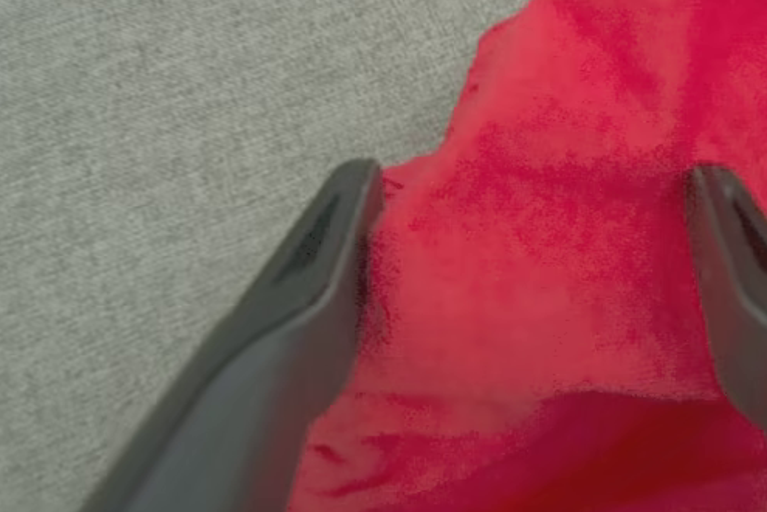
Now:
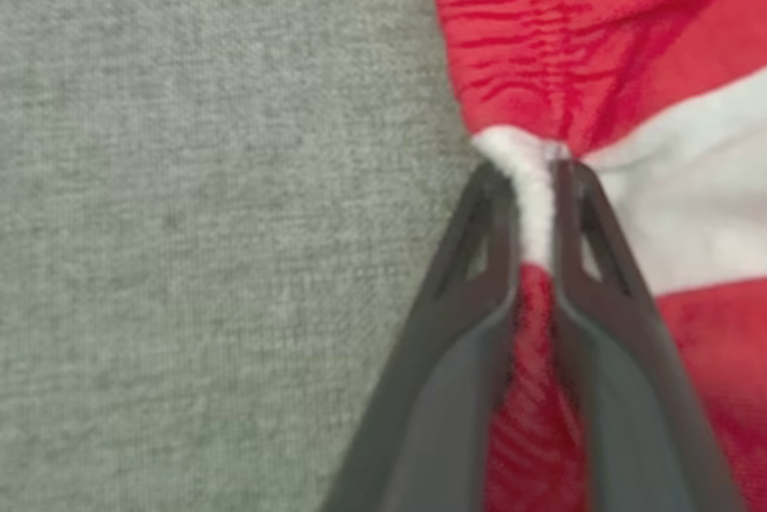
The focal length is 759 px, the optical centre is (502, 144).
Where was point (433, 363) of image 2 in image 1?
on the gripper
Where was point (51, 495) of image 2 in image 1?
out of view
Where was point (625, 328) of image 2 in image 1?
on the gripper
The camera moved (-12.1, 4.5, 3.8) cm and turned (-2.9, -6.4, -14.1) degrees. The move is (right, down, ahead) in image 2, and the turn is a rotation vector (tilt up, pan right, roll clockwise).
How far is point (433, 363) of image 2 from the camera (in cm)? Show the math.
Same point in image 1: it moves with the camera, so can't triangulate
Estimated depth ≈ 7.0 cm
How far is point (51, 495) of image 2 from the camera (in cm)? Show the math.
Same point in image 1: out of view, so can't triangulate
Estimated depth ≈ 8.4 cm
